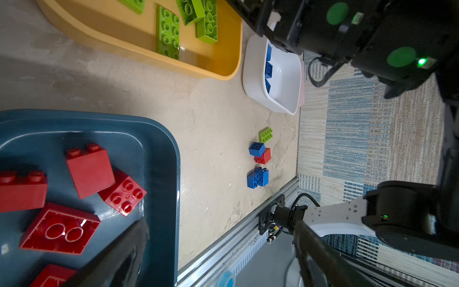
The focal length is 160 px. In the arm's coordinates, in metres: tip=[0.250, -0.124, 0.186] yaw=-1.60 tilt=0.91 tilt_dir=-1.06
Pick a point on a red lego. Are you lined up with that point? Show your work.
Red lego: at (61, 230)
Where the gripper would land if it went straight down: (137, 182)
Gap right in the picture: about -0.062 m
Gap up in the picture: about -0.032 m
Picture right, in the arm's axes = (cos(yaw), sin(yaw)) = (cos(-1.60), sin(-1.60)) = (-0.029, -1.000)
Picture up, in the arm's axes = (-sin(yaw), cos(yaw)) = (1.000, -0.029)
Move = gap right * picture right + gap up * picture up = -0.062 * (-0.029, -1.000) + (-0.032) * (1.000, -0.029) = (-0.030, 0.063) m
New position = tip + move = (0.250, -0.124) + (-0.030, 0.063) = (0.220, -0.061) m
Distance to move = sqrt((-0.030)^2 + 0.063^2) = 0.070 m
Lined up (within 0.02 m)? 0.070 >= 0.02, so no
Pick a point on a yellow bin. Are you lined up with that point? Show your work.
Yellow bin: at (99, 23)
Where the gripper would land if it went straight down: (137, 182)
Gap right in the picture: about -0.024 m
Gap up in the picture: about 0.165 m
Picture right, in the arm's axes = (cos(yaw), sin(yaw)) = (cos(-1.60), sin(-1.60)) = (-0.029, -1.000)
Picture up, in the arm's axes = (-sin(yaw), cos(yaw)) = (1.000, -0.029)
Move = gap right * picture right + gap up * picture up = -0.024 * (-0.029, -1.000) + 0.165 * (1.000, -0.029) = (0.166, 0.019) m
New position = tip + move = (0.250, -0.124) + (0.166, 0.019) = (0.416, -0.105) m
Distance to move = sqrt(0.166^2 + 0.019^2) = 0.167 m
Lined up (within 0.02 m)? 0.167 >= 0.02, so no
